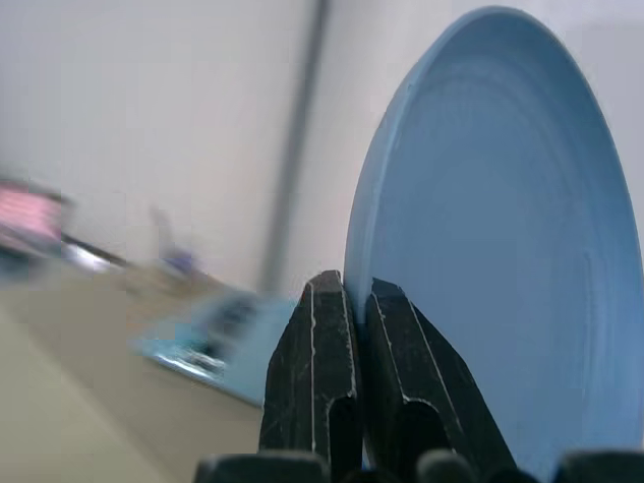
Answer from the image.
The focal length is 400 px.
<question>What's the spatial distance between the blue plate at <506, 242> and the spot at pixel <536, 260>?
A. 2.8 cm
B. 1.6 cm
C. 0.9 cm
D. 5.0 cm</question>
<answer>A</answer>
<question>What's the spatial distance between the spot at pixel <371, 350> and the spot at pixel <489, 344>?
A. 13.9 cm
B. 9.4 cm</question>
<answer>B</answer>
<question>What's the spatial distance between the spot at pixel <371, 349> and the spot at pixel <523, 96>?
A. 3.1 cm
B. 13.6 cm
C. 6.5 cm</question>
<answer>B</answer>
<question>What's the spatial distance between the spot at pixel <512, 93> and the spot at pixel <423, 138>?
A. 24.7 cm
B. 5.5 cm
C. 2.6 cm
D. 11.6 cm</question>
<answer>B</answer>
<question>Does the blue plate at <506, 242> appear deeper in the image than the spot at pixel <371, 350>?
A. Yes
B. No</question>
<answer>A</answer>
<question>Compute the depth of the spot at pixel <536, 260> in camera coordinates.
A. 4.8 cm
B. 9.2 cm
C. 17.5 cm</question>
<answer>C</answer>
